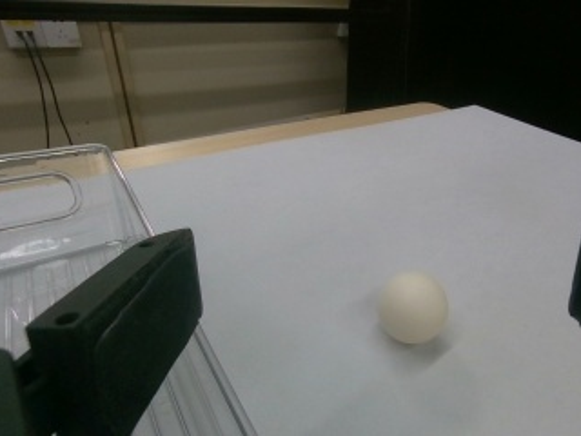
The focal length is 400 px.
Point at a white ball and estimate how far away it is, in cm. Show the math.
Position in the image: (413, 309)
Opposite edges: (378, 307), (447, 307)
Size in the image = 447 - 378 = 69 px
Real size: about 3.7 cm
Distance from the camera = focal length * real size / size in the image = 400 * 3.7 / 69 = 21.4 cm
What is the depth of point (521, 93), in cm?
106.6
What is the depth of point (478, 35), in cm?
115.2
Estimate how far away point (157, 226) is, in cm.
30.3
